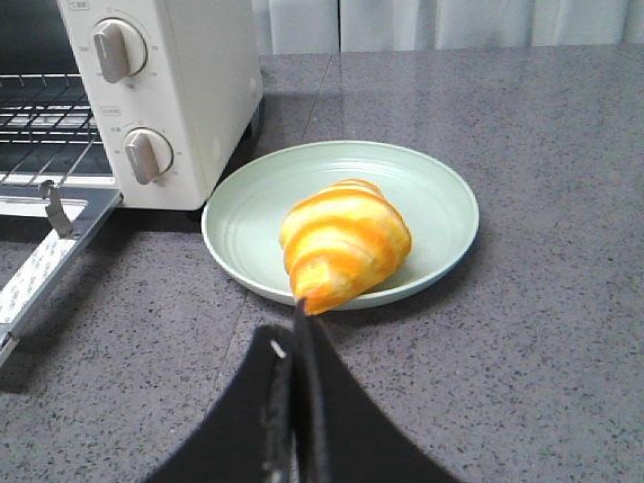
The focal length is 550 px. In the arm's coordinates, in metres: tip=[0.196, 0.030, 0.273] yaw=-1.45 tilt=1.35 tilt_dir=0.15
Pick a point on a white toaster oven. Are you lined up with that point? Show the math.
White toaster oven: pixel (176, 69)
Where the gripper would land if lowered straight down: below the picture
Offset right in the picture ≈ -0.074 m
Offset up in the picture ≈ 0.267 m
Picture right, in the arm's axes = (cos(yaw), sin(yaw)) = (cos(-1.45), sin(-1.45)) = (0.121, -0.993)
Picture up, in the arm's axes = (-sin(yaw), cos(yaw)) = (0.993, 0.121)
Move = offset right × picture right + offset up × picture up = -0.074 × (0.121, -0.993) + 0.267 × (0.993, 0.121) = (0.256, 0.106) m
New position = tip + move = (0.196, 0.030) + (0.256, 0.106) = (0.452, 0.136) m
Length of the move = √(0.256² + 0.106²) = 0.277 m
Lined up (within 0.02 m)? 0.277 ≥ 0.02, so no
